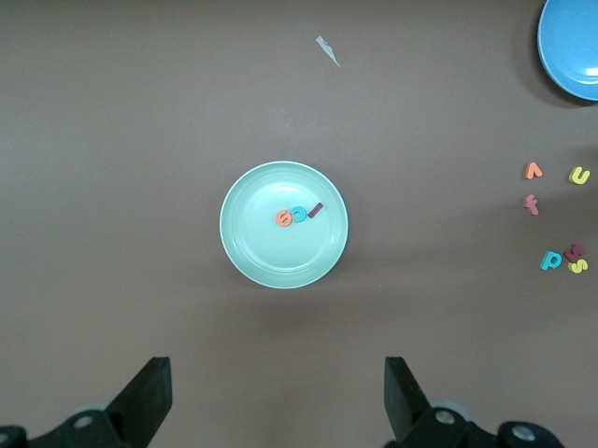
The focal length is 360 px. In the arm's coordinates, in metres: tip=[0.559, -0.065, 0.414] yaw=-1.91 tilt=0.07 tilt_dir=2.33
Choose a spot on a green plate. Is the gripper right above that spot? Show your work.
Green plate: at (287, 257)
Where the gripper would land: (304, 227)
Offset right in the image ~ -0.028 m
Offset up in the image ~ -0.047 m
Image right, in the arm's axes = (cos(yaw), sin(yaw)) = (cos(-1.91), sin(-1.91)) = (-0.333, -0.943)
Image up, in the arm's axes = (-sin(yaw), cos(yaw)) = (0.943, -0.333)
Move = offset right * image right + offset up * image up = -0.028 * (-0.333, -0.943) + (-0.047) * (0.943, -0.333) = (-0.035, 0.042) m
Goal = tip + move = (0.559, -0.065) + (-0.035, 0.042) = (0.524, -0.023) m
Length of the move = sqrt((-0.035)**2 + 0.042**2) = 0.055 m
Lined up (within 0.02 m)? 0.055 >= 0.02, so no
